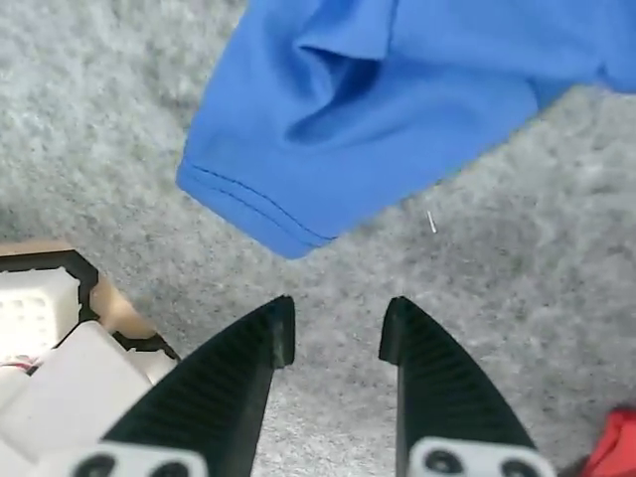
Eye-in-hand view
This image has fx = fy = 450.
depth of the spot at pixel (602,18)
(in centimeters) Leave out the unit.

11.2

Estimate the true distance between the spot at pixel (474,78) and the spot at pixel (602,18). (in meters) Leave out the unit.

0.032

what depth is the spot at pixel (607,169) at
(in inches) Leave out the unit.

5.2

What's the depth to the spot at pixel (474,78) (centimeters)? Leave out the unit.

12.5

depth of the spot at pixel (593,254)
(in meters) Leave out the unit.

0.146

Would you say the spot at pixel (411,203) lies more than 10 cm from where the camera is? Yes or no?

Yes

